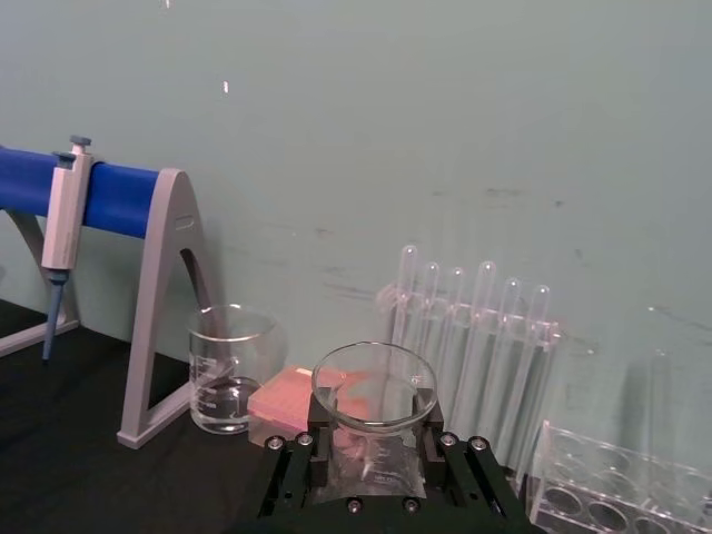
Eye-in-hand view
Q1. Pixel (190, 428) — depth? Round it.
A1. Looks like 19 in.

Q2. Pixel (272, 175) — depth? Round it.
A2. Looks like 19 in.

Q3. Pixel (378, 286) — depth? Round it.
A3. Looks like 18 in.

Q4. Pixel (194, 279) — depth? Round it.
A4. Looks like 19 in.

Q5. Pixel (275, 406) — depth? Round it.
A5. Looks like 18 in.

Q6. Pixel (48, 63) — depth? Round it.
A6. Looks like 22 in.

